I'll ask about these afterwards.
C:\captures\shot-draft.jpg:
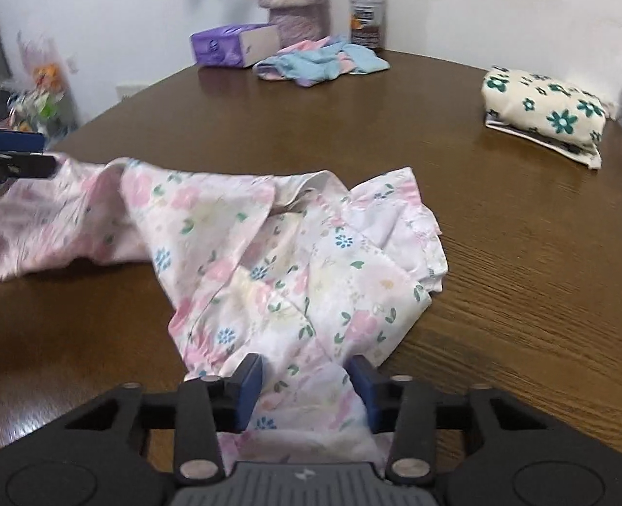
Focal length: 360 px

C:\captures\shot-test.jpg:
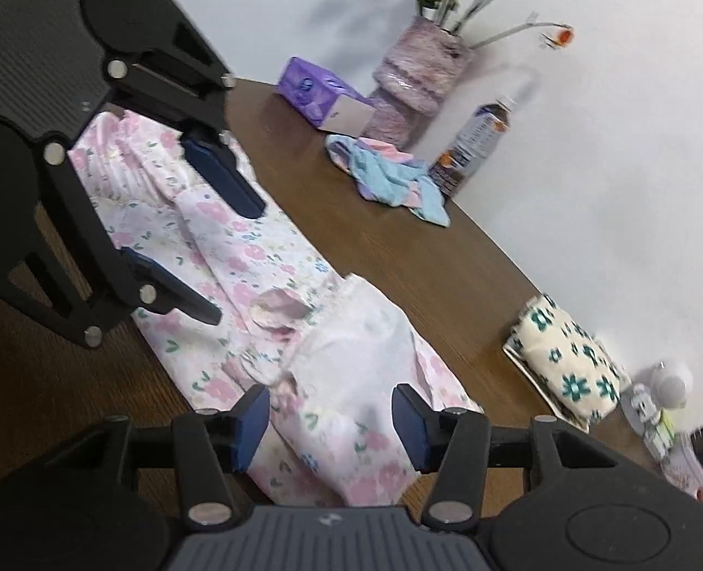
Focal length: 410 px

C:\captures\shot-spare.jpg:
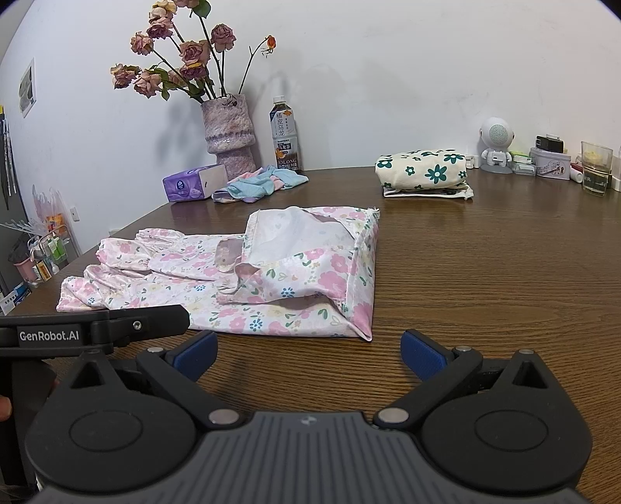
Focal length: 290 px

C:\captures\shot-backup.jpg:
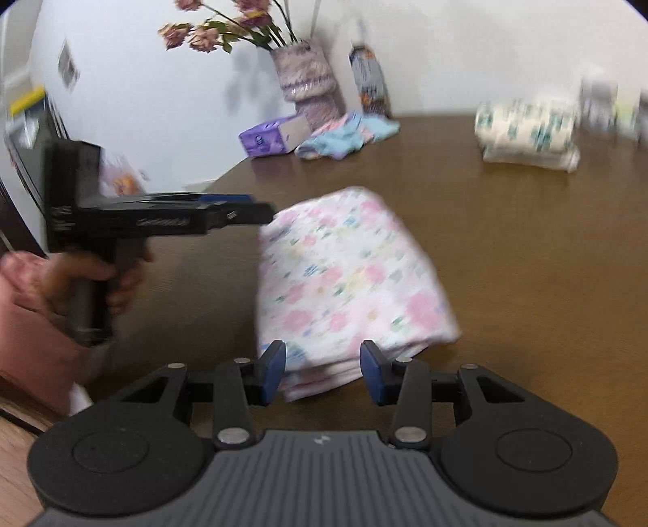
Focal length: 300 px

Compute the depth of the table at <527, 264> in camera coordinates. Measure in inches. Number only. 8.5
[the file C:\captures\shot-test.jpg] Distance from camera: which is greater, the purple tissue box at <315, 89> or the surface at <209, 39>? surface at <209, 39>
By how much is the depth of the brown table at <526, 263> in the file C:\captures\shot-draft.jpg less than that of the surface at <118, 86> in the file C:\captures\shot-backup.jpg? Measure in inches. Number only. 32.2
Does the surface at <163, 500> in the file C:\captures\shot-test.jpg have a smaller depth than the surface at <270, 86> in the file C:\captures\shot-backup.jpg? yes
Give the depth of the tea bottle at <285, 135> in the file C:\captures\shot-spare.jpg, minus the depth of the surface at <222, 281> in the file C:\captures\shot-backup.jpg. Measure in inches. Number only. 13.8
